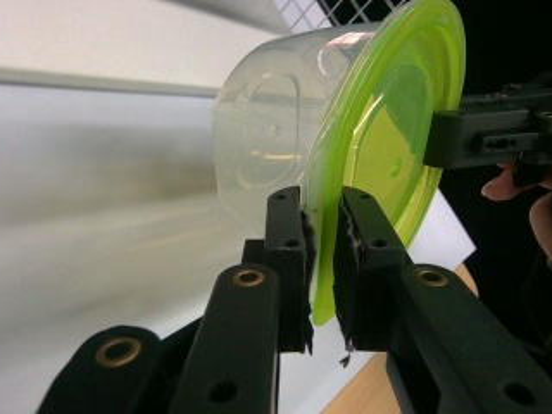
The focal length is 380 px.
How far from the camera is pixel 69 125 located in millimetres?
205

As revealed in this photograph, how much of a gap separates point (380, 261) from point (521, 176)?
15.7 centimetres

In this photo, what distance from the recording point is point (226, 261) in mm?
228

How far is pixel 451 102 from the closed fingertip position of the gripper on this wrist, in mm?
97

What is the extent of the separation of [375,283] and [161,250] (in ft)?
0.503

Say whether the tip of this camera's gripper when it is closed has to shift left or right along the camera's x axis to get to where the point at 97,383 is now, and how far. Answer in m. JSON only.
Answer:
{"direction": "left", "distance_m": 0.035}

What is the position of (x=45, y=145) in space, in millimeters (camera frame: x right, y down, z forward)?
(-116, -31, 190)

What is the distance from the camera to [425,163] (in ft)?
0.554

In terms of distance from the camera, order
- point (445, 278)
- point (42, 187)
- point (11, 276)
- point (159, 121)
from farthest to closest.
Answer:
point (159, 121) → point (42, 187) → point (11, 276) → point (445, 278)

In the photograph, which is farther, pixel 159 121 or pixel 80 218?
pixel 159 121

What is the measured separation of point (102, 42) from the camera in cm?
23.3

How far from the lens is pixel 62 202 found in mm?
182

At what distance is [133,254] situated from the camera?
192 mm

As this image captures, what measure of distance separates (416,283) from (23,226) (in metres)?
0.169

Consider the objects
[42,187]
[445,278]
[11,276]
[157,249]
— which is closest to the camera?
[445,278]

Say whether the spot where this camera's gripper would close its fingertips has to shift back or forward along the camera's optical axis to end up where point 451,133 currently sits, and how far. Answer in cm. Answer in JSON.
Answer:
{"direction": "forward", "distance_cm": 4.1}

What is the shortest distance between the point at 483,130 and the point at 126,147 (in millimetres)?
187

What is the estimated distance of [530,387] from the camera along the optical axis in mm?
43

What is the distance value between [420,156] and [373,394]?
7.48 inches

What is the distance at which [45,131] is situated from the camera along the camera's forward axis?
0.634ft

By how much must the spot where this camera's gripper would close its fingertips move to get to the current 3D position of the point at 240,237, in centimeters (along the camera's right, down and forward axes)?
(-3.4, 1.2, 13.1)

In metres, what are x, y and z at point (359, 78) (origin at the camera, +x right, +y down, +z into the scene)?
(0.021, -0.033, 0.095)

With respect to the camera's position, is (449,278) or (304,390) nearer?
(449,278)

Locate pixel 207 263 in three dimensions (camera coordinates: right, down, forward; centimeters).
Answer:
(-3.9, 3.3, 21.8)

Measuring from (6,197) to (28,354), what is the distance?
2.72 inches

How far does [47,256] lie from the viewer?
0.544ft
